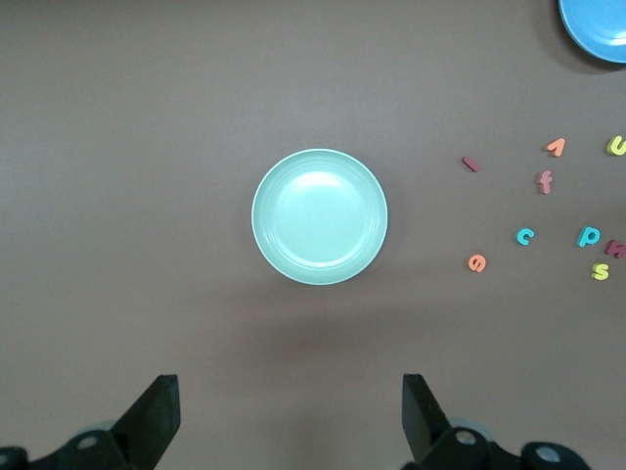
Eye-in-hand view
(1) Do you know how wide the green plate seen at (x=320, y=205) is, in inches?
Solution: 8 in
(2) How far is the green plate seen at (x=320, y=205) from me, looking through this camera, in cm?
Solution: 57 cm
